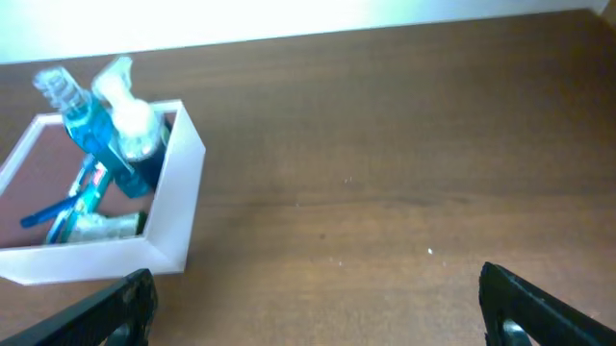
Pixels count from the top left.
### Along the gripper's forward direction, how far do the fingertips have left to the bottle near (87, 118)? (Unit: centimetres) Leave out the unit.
24.9

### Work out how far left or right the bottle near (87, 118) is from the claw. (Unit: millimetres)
left: 233

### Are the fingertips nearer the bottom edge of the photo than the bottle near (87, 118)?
yes

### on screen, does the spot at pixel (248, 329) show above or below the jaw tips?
below

